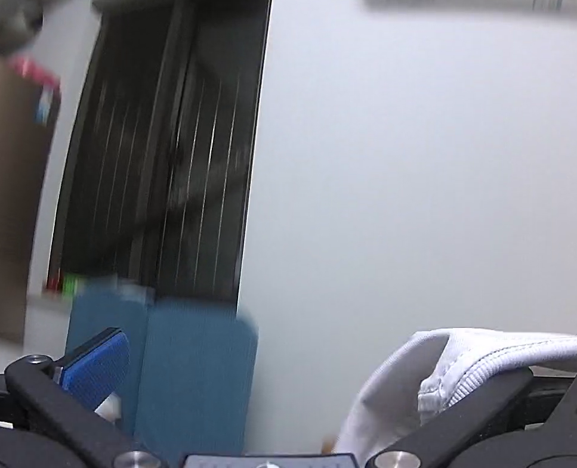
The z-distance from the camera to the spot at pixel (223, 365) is 1.2 m.
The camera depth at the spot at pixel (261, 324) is 1.4 m.
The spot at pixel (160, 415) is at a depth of 1.2 m.
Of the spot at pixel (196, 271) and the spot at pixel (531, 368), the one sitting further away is the spot at pixel (196, 271).
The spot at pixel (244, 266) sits 1.4 m from the camera.
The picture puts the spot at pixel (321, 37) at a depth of 1.4 m.
